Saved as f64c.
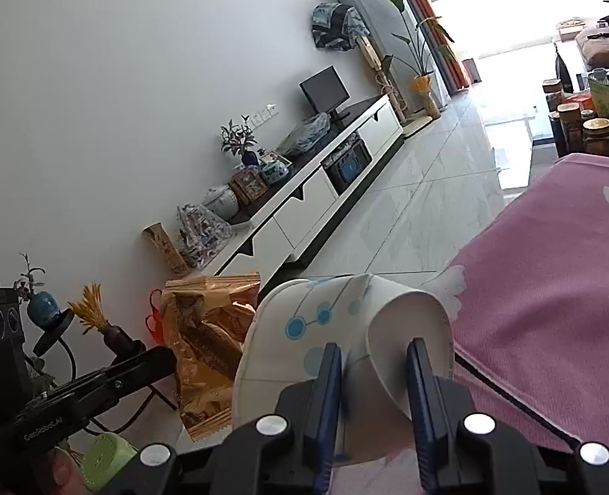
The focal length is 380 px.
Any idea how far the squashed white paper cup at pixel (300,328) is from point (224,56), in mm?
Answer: 2314 mm.
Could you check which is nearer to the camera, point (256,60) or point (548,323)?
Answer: Point (548,323).
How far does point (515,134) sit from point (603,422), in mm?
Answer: 2306 mm.
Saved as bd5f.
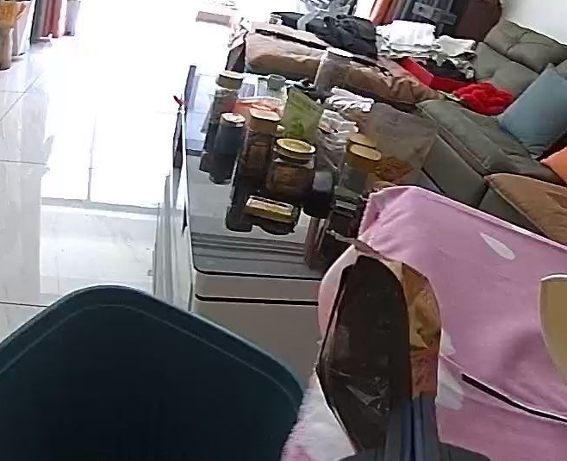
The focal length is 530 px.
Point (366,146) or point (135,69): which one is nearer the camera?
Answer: Point (366,146).
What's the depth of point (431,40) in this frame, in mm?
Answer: 2800 mm.
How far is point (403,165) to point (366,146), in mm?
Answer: 107 mm.
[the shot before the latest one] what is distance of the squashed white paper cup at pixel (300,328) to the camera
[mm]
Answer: 137 mm.
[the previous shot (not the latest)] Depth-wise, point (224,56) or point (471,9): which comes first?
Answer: Point (224,56).
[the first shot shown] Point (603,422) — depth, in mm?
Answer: 128 mm.
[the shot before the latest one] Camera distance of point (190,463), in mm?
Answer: 74 mm.
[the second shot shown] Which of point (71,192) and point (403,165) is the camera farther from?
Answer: Point (71,192).
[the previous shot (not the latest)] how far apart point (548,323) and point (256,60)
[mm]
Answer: 2443 mm.
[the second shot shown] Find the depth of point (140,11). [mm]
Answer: 4150 mm.
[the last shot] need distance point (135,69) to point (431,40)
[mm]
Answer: 1711 mm.
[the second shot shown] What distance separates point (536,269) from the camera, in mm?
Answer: 415 mm.
